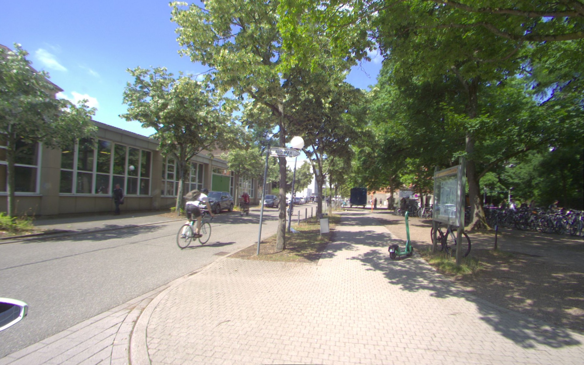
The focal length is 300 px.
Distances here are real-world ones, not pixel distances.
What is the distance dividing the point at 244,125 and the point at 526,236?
14648 millimetres

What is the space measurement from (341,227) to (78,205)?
44.6 ft

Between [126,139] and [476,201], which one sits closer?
[476,201]

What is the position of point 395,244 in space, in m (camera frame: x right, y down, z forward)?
(3.45, 1.81, 10.00)

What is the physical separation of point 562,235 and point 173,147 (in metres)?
19.6

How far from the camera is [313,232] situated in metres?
12.7

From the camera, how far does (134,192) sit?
63.8 ft

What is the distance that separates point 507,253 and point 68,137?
13823mm

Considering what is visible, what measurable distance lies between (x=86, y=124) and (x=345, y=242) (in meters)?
10.4

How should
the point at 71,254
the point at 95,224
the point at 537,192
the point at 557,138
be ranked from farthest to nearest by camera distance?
1. the point at 537,192
2. the point at 95,224
3. the point at 557,138
4. the point at 71,254

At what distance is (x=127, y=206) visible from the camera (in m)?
18.8

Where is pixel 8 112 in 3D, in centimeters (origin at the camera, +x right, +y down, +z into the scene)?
(-762, -194, 802)

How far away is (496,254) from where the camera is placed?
26.4 ft

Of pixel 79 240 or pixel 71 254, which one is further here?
pixel 79 240

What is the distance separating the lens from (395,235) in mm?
12560

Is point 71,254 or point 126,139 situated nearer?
point 71,254

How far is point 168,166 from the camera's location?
909 inches

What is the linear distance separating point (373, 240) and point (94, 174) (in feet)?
49.8

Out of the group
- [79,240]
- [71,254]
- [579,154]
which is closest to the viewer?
[71,254]

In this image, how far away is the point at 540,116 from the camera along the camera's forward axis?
10.2m

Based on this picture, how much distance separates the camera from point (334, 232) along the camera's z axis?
1317 centimetres

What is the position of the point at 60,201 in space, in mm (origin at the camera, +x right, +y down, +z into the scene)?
(-11084, 635, 14279)

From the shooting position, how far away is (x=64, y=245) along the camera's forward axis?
810 centimetres
